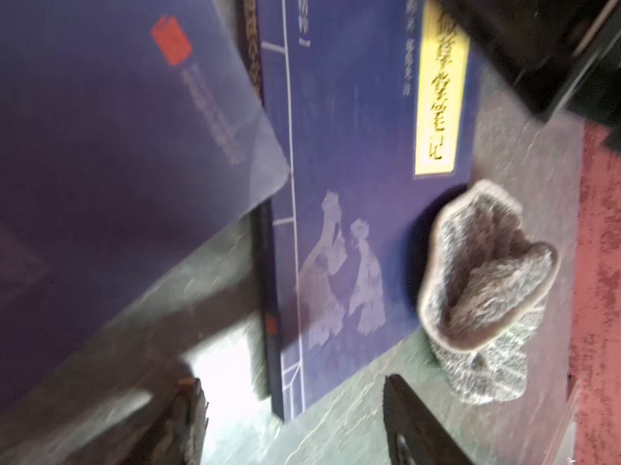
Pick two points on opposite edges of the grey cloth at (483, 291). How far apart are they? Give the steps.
Actual size ~ 12.0 cm
Opposite edges: (455, 393), (510, 195)
Size in pixels = sqrt((510 - 455)**2 + (393 - 195)**2) = 205 px
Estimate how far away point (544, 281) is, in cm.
15.9
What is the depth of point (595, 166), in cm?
43.5
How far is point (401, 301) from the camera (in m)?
0.155
